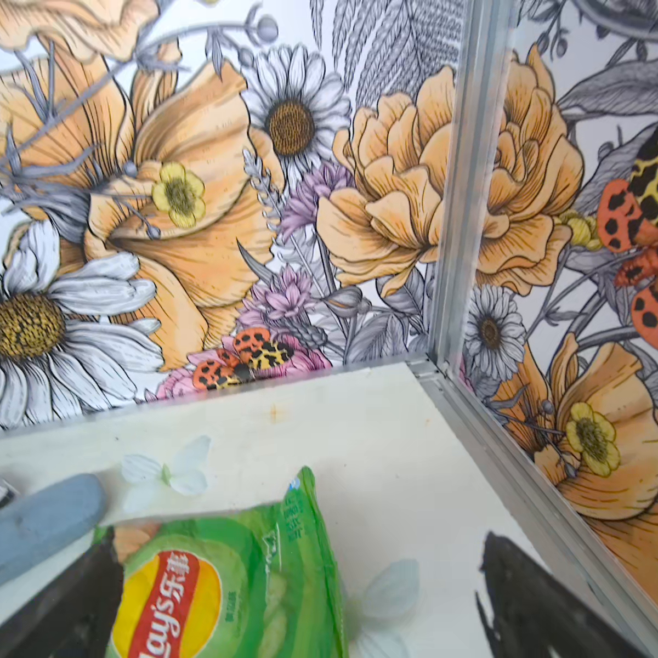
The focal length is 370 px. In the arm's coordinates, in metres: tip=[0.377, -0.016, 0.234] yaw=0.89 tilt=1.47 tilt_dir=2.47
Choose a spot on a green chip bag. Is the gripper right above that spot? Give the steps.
Green chip bag: pixel (232, 585)
Where the gripper would land: below the image
Gap right in the image ≈ -0.069 m
Gap up in the image ≈ 0.097 m
Image right, in the arm's axes = (cos(yaw), sin(yaw)) = (cos(0.89), sin(0.89)) = (0.629, 0.777)
Image up, in the arm's axes = (-sin(yaw), cos(yaw)) = (-0.777, 0.629)
Move = gap right × image right + gap up × image up = -0.069 × (0.629, 0.777) + 0.097 × (-0.777, 0.629) = (-0.119, 0.007) m
Target = tip + move = (0.377, -0.016) + (-0.119, 0.007) = (0.258, -0.009) m
Distance to move = √((-0.119)² + 0.007²) = 0.119 m
Lined up (within 0.02 m)? 0.119 ≥ 0.02, so no
